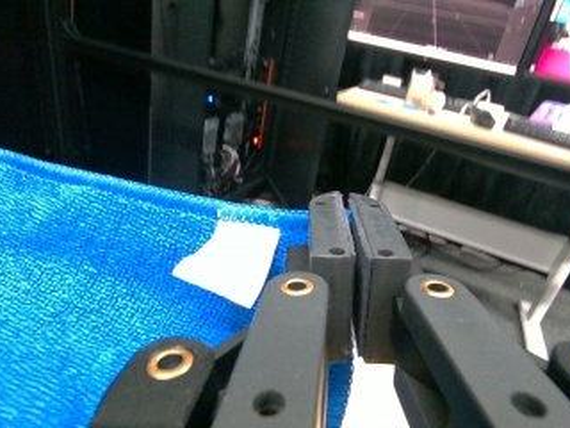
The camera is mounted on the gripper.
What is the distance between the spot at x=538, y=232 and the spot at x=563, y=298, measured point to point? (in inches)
21.2 inches
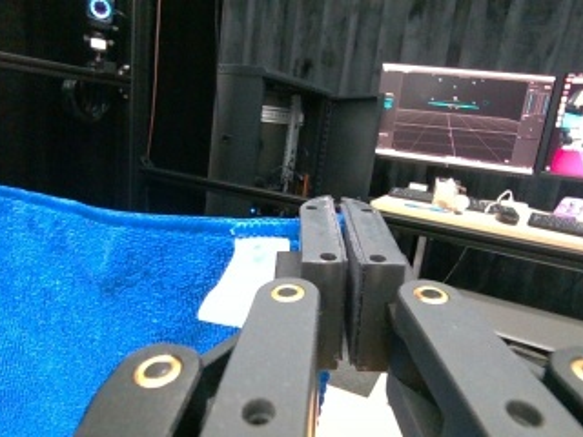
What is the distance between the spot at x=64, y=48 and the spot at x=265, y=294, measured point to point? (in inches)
58.0 inches
